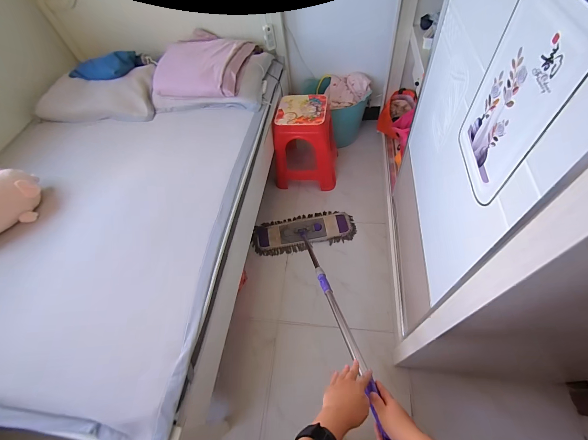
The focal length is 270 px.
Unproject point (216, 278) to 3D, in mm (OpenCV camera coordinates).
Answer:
(-279, 211, 973)

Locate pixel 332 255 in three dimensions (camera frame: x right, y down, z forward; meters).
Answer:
(0.214, 0.195, 1.501)

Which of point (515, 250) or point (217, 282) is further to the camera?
point (217, 282)

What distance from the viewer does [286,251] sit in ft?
5.128

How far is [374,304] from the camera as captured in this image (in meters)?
1.323

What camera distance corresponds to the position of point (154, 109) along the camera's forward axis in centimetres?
163.4

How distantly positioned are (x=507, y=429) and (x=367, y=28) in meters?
2.184

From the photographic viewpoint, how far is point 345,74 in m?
1.847

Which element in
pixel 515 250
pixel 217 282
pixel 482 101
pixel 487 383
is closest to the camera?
pixel 515 250

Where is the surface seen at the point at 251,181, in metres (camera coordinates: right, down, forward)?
(-0.201, -0.181, 1.283)

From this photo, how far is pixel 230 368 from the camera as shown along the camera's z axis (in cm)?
126.6

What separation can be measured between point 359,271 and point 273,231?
54.6 centimetres

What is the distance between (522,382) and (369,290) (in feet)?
2.261

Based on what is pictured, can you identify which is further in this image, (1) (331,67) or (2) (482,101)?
(1) (331,67)

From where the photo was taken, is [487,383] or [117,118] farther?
[117,118]

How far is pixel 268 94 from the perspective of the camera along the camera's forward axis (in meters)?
1.589

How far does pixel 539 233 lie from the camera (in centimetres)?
33.9

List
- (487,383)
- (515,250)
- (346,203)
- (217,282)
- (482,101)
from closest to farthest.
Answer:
(515,250)
(482,101)
(217,282)
(487,383)
(346,203)

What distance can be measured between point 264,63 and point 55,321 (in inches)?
64.62

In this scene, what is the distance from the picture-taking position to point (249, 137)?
1.383m

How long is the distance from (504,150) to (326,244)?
43.37 inches

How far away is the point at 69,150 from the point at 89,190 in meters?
0.381

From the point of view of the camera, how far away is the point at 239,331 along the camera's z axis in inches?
53.07
